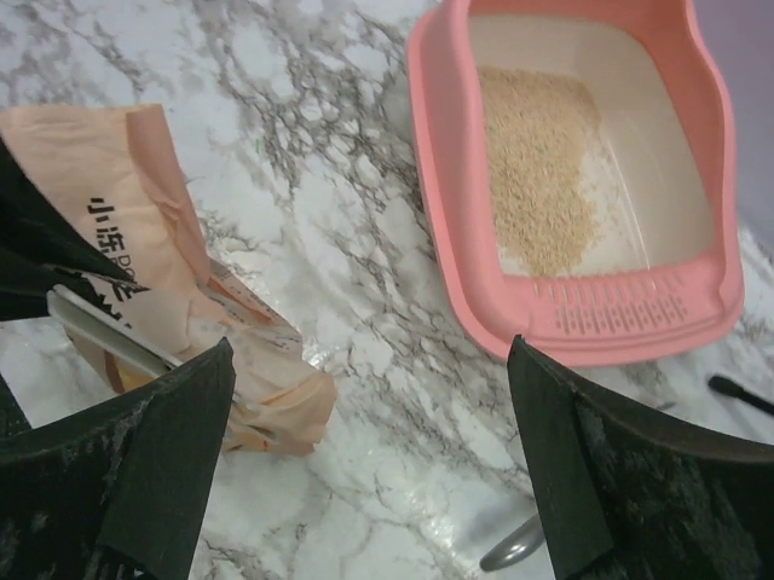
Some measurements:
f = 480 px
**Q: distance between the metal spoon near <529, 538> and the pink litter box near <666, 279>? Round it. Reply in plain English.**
Roughly 24 cm in a straight line.

